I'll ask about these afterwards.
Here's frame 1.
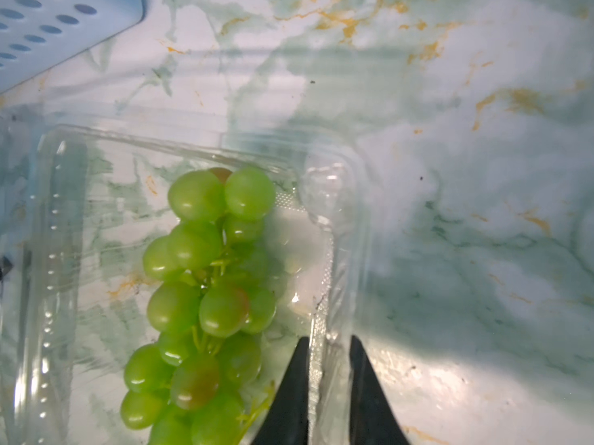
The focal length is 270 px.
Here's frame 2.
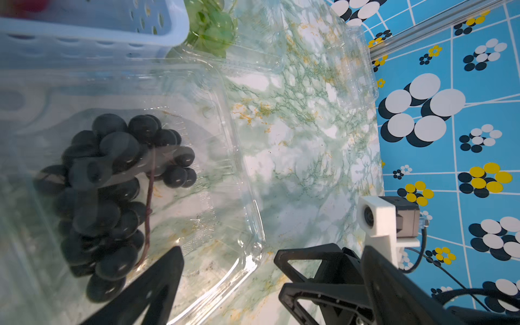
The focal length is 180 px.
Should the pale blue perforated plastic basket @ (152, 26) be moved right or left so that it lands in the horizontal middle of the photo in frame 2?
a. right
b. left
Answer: a.
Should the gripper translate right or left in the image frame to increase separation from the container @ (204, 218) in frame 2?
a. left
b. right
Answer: b.
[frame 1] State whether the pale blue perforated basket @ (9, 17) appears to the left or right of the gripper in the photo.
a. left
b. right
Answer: a.
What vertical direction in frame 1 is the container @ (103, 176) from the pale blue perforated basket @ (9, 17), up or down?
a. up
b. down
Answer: b.
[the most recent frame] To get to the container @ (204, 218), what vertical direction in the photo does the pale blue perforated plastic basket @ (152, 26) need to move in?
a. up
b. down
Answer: b.
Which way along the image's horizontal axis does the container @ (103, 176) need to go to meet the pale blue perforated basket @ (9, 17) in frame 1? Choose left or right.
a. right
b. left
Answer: b.
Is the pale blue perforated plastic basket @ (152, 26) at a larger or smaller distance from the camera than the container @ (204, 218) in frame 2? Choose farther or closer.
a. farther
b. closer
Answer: b.
